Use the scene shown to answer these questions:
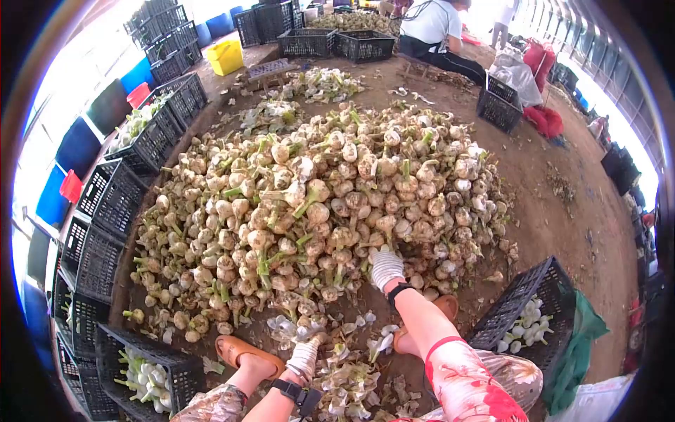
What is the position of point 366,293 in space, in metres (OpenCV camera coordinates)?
(0.079, 0.231, 0.679)

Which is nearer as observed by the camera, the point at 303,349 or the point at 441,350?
the point at 441,350

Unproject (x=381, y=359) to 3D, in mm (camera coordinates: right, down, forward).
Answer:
(124, 433, 581)

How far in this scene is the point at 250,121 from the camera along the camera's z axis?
100.8 cm

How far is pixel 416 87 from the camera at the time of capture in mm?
1306

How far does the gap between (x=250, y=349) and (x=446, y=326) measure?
55.4 cm

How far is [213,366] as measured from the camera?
53.8cm

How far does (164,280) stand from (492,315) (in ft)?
4.181

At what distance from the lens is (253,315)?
0.631 metres

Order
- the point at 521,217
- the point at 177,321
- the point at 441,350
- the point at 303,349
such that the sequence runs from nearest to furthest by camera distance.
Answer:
the point at 441,350 < the point at 303,349 < the point at 177,321 < the point at 521,217

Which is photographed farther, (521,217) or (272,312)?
(521,217)

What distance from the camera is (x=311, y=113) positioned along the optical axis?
1098 mm

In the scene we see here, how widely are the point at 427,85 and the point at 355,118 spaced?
1100 mm

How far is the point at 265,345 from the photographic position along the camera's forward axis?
1.922ft

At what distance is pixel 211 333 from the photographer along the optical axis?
23.26 inches

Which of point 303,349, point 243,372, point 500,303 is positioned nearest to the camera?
point 303,349

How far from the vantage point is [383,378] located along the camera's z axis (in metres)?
0.560

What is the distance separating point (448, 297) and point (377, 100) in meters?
1.175

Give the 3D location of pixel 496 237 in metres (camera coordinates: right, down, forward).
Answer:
(0.700, 0.065, 0.800)

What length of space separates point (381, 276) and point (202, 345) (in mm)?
684

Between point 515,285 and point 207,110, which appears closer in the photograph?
point 515,285

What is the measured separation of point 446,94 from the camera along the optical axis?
1284 mm

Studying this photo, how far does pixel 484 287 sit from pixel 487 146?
92.5 cm
